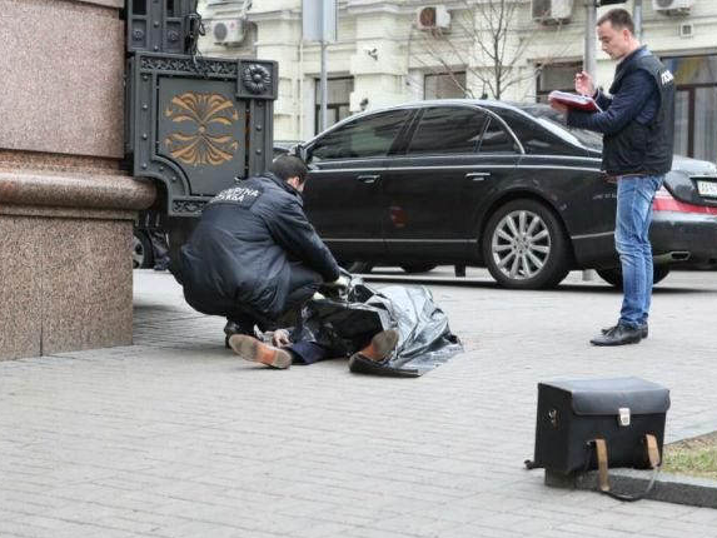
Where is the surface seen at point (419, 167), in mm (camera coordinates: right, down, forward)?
(565, -939, 14897)

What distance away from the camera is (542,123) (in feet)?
46.9

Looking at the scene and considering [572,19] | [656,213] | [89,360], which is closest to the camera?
[89,360]

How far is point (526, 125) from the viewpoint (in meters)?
14.4

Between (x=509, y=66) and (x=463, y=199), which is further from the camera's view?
(x=509, y=66)

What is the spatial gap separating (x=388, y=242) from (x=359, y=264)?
2.72 metres

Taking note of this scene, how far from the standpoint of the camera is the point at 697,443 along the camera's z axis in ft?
20.5

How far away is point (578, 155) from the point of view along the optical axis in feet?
45.5

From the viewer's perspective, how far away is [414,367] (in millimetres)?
8674

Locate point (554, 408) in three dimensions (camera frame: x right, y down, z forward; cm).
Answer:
(68, 48, 559)

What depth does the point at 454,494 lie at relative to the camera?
5.55 meters

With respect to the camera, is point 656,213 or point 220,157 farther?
point 656,213

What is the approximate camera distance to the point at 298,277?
31.1ft

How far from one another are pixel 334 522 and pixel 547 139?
9.40 meters

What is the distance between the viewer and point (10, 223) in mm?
9157

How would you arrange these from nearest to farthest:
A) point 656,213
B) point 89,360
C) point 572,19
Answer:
1. point 89,360
2. point 656,213
3. point 572,19

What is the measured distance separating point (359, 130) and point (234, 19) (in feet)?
67.8

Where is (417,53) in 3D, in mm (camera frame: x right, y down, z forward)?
(1203, -4414, 33079)

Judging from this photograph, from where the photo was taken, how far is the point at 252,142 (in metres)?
10.1

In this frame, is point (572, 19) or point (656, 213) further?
point (572, 19)

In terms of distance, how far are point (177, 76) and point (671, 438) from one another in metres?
4.59

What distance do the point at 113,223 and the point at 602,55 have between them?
22.1 metres

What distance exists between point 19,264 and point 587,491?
15.0 feet
